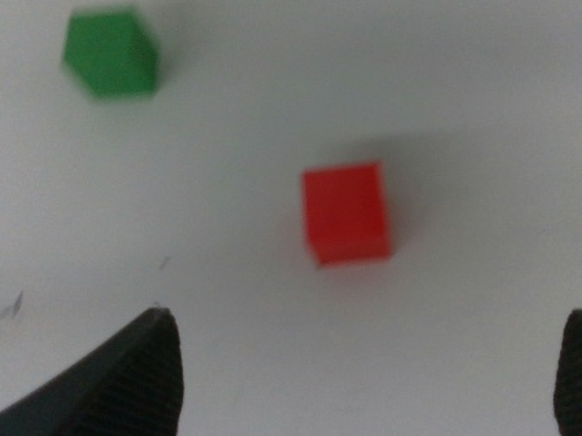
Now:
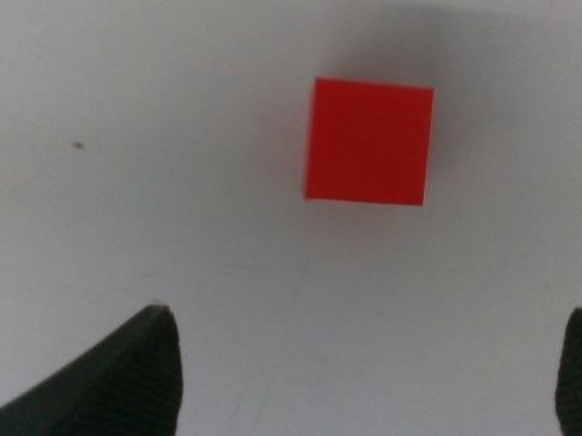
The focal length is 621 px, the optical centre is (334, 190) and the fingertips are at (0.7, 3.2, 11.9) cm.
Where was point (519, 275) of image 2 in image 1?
[499, 300]
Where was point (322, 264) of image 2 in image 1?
[340, 315]
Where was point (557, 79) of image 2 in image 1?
[484, 162]
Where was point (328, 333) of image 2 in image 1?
[355, 369]
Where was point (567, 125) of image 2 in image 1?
[501, 189]
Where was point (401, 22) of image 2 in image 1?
[363, 148]
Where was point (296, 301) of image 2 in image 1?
[325, 347]
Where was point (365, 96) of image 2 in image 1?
[334, 174]
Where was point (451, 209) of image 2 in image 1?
[430, 259]
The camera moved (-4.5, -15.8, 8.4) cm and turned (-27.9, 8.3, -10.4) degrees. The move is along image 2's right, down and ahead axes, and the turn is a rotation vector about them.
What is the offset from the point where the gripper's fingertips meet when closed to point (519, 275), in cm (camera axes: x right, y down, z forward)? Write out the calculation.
Same point in image 1: (499, 300)
Lens distortion: small
With the camera's turn undone = (499, 300) rotated by (27.9, -8.3, 10.4) degrees = (413, 13)
Parallax in y = 13 - 275 = -262 px
Pixels from centre = 13 - 190 = -177 px
Depth = (focal length × move down - pixels from centre × move ahead) / parallax = (621 × (-15.8) - (-177) × 8.4) / (-262) = (-9811.8 - (-1486.8)) / (-262) = -8325 / (-262) = 31.8 cm
Right of the camera = (x - centre x) × depth / focal length = (519 - 334) × 31.8 / 621 = 9.5 cm
Down from the camera = (y - centre y) × depth / focal length = (275 - 190) × 31.8 / 621 = 4.4 cm
Offset = (right, down, depth) - fingertips = (9.5, 4.4, 31.8) - (0.7, 3.2, 11.9) = (8.8, 1.2, 19.9) cm
Between the fingers? no
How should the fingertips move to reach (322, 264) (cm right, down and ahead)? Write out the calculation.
Same point in image 1: (340, 315)
Lens distortion: small
With the camera's turn undone = (340, 315) rotated by (27.9, -8.3, 10.4) degrees = (252, -3)
Parallax in y = -3 - 264 = -267 px
Pixels from centre = -3 - 190 = -193 px
Depth = (focal length × move down - pixels from centre × move ahead) / parallax = (621 × (-15.8) - (-193) × 8.4) / (-267) = (-9811.8 - (-1621.2)) / (-267) = -8190.6 / (-267) = 30.7 cm
Right of the camera = (x - centre x) × depth / focal length = (322 - 334) × 30.7 / 621 = -0.6 cm
Down from the camera = (y - centre y) × depth / focal length = (264 - 190) × 30.7 / 621 = 3.7 cm
Offset = (right, down, depth) - fingertips = (-0.6, 3.7, 30.7) - (0.7, 3.2, 11.9) = (-1.3, 0.5, 18.8) cm
Between the fingers? no
